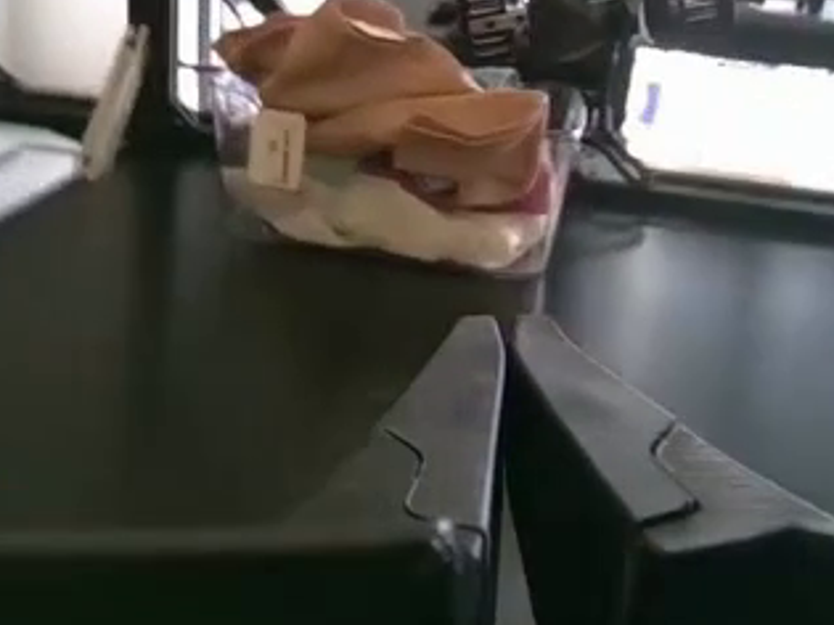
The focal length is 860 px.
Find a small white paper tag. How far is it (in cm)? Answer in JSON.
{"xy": [271, 146], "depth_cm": 55.8}
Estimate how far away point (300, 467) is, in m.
0.375
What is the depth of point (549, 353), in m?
0.093
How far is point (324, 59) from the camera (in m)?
0.533
